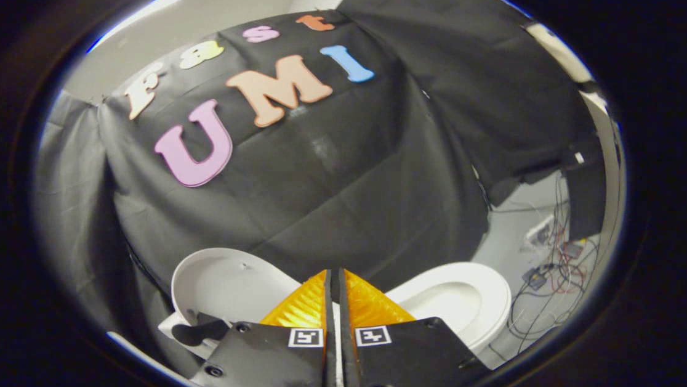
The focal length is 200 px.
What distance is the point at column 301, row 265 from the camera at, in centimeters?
~64.6 centimeters.

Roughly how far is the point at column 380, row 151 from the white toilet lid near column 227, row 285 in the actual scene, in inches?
~28.0 inches.

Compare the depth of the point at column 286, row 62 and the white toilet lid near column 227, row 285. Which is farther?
The point at column 286, row 62.

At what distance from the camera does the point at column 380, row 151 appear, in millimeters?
~768 millimeters.

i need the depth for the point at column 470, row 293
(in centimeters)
~32.2 centimeters.

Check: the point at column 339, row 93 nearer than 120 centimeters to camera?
Yep.

